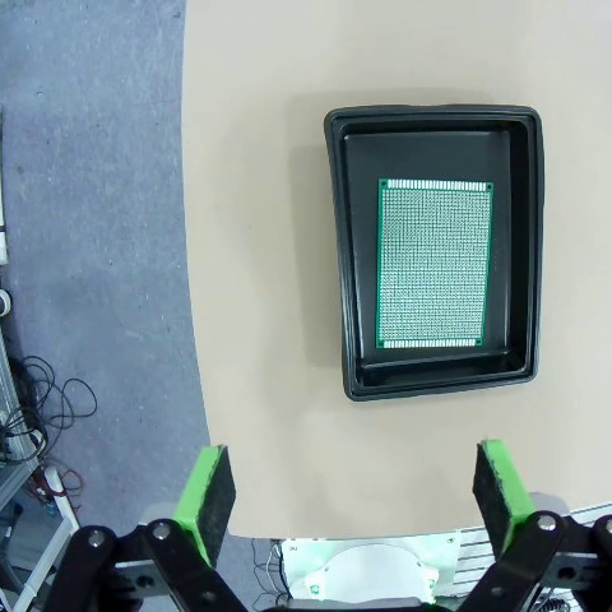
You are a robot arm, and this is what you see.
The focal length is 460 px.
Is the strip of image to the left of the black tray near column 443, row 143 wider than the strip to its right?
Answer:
yes
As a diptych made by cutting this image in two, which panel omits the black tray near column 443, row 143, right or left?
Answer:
left
